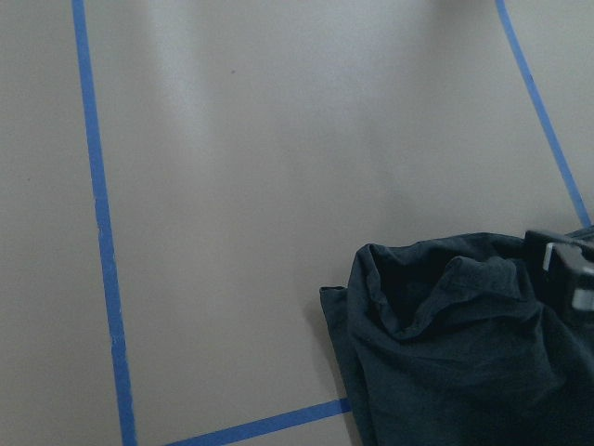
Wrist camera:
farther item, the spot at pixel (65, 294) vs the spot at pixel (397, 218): The spot at pixel (397, 218)
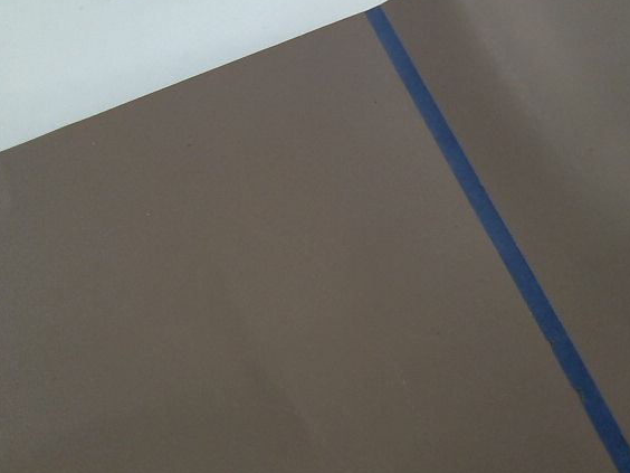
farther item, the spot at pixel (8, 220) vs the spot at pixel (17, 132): The spot at pixel (17, 132)
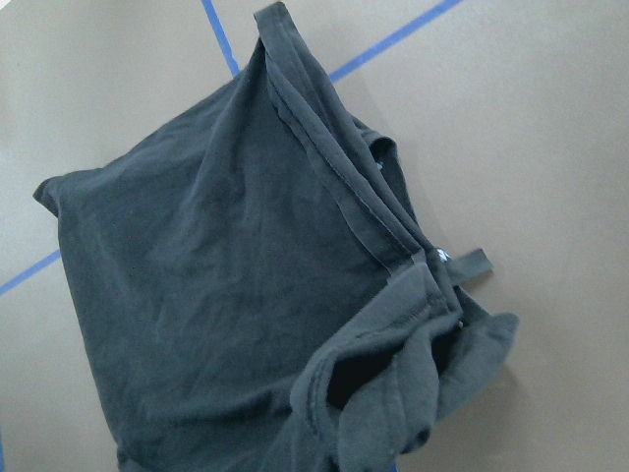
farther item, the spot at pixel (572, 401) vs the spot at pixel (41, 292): The spot at pixel (41, 292)
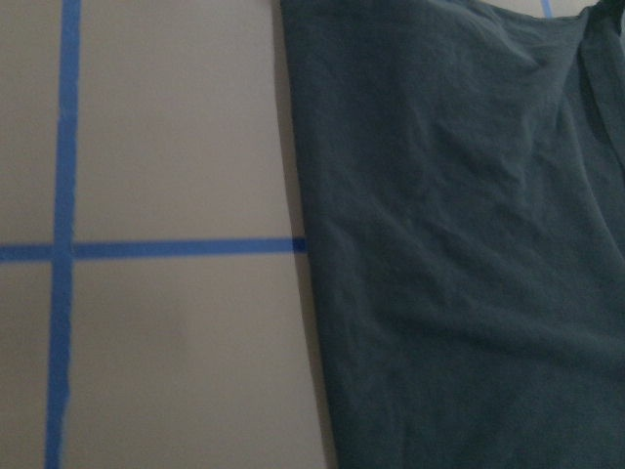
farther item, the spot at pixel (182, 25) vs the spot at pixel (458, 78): The spot at pixel (458, 78)
